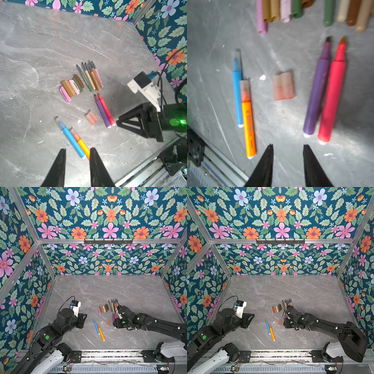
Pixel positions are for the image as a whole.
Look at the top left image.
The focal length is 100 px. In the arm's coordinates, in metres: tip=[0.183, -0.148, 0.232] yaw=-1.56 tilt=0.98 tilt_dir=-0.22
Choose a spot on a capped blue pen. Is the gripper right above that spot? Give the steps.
Capped blue pen: at (72, 140)
Going straight down, the gripper lands at: (50, 153)
Offset right in the image ≈ 0.059 m
Offset up in the image ≈ 0.029 m
Image right, in the arm's axes = (cos(yaw), sin(yaw)) = (cos(-1.56), sin(-1.56)) = (0.011, -1.000)
Image up, in the arm's axes = (-sin(yaw), cos(yaw)) = (1.000, 0.011)
Move = offset right × image right + offset up × image up = 0.059 × (0.011, -1.000) + 0.029 × (1.000, 0.011) = (0.030, -0.059) m
Target = tip + move = (0.183, -0.148) + (0.030, -0.059) = (0.213, -0.207) m
Length of the move = √(0.030² + (-0.059)²) = 0.066 m
Lined up (within 0.02 m)? 0.066 ≥ 0.02, so no
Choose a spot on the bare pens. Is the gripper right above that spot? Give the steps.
Bare pens: at (89, 78)
Going straight down, the gripper lands at: (50, 153)
Offset right in the image ≈ 0.123 m
Offset up in the image ≈ 0.247 m
Image right, in the arm's axes = (cos(yaw), sin(yaw)) = (cos(-1.56), sin(-1.56)) = (0.011, -1.000)
Image up, in the arm's axes = (-sin(yaw), cos(yaw)) = (1.000, 0.011)
Move = offset right × image right + offset up × image up = 0.123 × (0.011, -1.000) + 0.247 × (1.000, 0.011) = (0.248, -0.120) m
Target = tip + move = (0.183, -0.148) + (0.248, -0.120) = (0.431, -0.268) m
Length of the move = √(0.248² + (-0.120)²) = 0.276 m
Lined up (within 0.02 m)? 0.276 ≥ 0.02, so no
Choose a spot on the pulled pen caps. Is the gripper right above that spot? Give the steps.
Pulled pen caps: at (70, 89)
Going straight down, the gripper lands at: (50, 153)
Offset right in the image ≈ 0.044 m
Offset up in the image ≈ 0.185 m
Image right, in the arm's axes = (cos(yaw), sin(yaw)) = (cos(-1.56), sin(-1.56)) = (0.011, -1.000)
Image up, in the arm's axes = (-sin(yaw), cos(yaw)) = (1.000, 0.011)
Move = offset right × image right + offset up × image up = 0.044 × (0.011, -1.000) + 0.185 × (1.000, 0.011) = (0.185, -0.042) m
Target = tip + move = (0.183, -0.148) + (0.185, -0.042) = (0.368, -0.190) m
Length of the move = √(0.185² + (-0.042)²) = 0.190 m
Lined up (within 0.02 m)? 0.190 ≥ 0.02, so no
